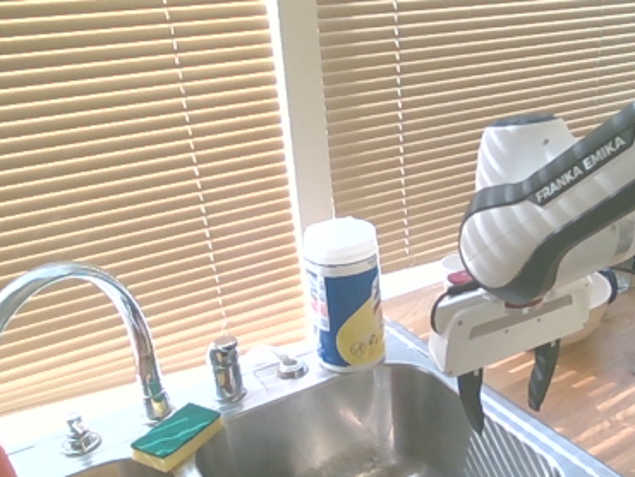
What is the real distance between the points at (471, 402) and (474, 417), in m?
0.022
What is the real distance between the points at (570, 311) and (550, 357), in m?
0.061
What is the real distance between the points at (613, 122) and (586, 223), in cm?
7.2
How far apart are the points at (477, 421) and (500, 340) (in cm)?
10.3
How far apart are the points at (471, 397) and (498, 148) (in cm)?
27.8
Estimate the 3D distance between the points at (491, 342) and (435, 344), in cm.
6.2
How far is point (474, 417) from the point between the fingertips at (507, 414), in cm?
5.4
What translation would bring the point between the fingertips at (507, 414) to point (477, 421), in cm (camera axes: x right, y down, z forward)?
-4.0, 0.0, -3.7
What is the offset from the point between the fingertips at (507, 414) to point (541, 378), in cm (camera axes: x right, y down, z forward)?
3.8, -4.4, -0.8
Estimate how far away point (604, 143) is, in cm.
45.5
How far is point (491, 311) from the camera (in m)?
0.695
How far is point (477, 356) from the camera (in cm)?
70.8
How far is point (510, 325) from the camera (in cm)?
71.7
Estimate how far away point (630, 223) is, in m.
0.575
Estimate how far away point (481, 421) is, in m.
0.757
